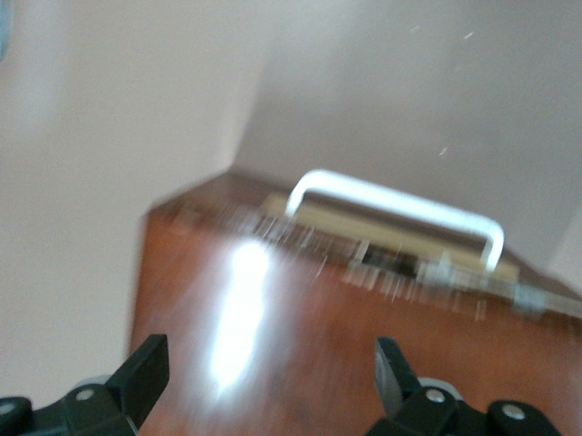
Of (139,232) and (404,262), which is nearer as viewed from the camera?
(404,262)

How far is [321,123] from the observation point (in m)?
0.413

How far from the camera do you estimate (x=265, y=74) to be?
40.4 centimetres

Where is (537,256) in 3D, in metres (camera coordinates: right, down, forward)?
(0.299, 0.043, 0.428)

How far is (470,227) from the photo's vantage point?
276 mm

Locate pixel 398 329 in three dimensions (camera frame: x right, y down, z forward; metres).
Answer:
(0.071, 0.073, 0.239)

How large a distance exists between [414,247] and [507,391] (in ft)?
0.383

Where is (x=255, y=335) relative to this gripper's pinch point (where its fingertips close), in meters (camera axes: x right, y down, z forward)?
(-0.017, 0.020, 0.089)

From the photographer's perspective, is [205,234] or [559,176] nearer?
[205,234]

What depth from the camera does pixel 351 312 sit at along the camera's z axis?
0.785 ft

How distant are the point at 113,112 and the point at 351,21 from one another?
0.306 m

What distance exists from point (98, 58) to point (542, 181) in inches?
21.40

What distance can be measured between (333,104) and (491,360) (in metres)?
0.298

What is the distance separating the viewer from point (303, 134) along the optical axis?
16.51 inches

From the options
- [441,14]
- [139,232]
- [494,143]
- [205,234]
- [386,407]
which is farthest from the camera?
[139,232]

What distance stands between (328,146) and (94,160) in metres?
0.308

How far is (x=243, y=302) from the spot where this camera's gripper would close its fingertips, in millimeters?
86

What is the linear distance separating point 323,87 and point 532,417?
371 millimetres

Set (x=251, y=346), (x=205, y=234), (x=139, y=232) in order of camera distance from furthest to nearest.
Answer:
1. (x=139, y=232)
2. (x=251, y=346)
3. (x=205, y=234)

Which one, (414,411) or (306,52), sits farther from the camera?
(306,52)

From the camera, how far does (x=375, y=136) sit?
1.346ft

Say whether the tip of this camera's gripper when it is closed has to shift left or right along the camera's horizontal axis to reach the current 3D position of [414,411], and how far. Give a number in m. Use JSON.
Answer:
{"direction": "right", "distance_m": 0.044}

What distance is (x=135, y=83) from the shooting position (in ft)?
1.394

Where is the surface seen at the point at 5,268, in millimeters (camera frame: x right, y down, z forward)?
(-435, 70, 528)

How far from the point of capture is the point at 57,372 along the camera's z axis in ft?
1.899

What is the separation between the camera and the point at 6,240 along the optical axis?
513 millimetres

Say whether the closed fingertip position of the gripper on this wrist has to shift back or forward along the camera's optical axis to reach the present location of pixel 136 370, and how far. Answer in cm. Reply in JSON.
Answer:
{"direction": "back", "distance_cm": 4.4}
